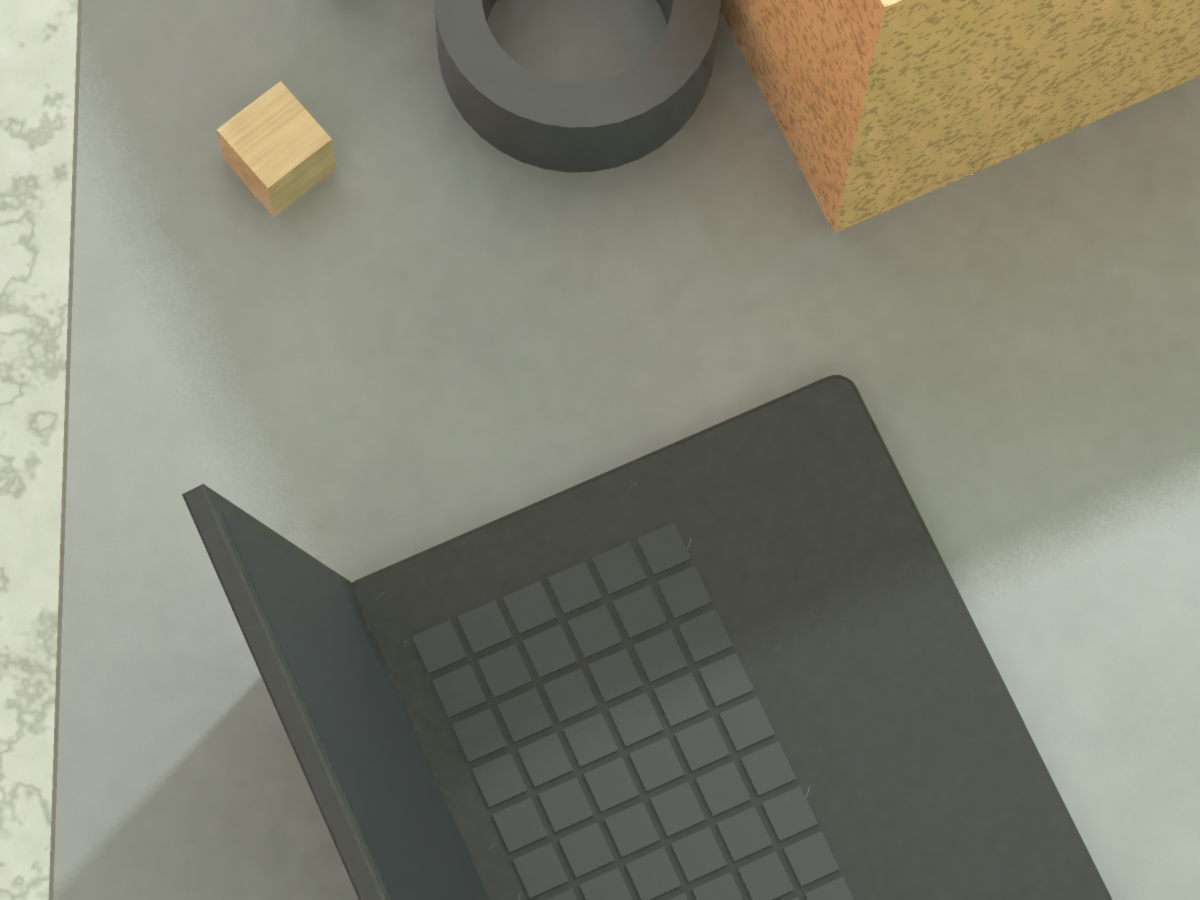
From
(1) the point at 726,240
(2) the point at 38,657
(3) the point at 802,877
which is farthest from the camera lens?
(2) the point at 38,657

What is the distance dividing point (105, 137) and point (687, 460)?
273 mm

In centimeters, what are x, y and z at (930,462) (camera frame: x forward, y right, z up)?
(136.3, 13.1, -0.5)

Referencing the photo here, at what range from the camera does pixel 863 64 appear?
123.7 centimetres

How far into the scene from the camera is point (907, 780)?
1.31 metres

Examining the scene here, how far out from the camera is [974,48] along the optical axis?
125.9 cm

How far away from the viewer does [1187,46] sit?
1.37m

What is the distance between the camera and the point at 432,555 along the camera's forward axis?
1.34 m

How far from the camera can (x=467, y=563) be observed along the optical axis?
52.58 inches

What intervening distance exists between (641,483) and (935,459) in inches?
4.64

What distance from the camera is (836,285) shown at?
4.539ft

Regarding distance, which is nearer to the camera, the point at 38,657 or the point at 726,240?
the point at 726,240

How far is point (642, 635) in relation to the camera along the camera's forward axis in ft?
4.36

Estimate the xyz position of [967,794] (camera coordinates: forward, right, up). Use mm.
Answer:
(1312, 140, -131)

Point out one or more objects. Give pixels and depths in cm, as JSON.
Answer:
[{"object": "block", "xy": [277, 149], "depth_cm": 136.2}]

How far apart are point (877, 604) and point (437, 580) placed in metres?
0.17

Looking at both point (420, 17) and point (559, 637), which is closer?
point (559, 637)

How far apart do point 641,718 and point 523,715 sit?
4.5 centimetres
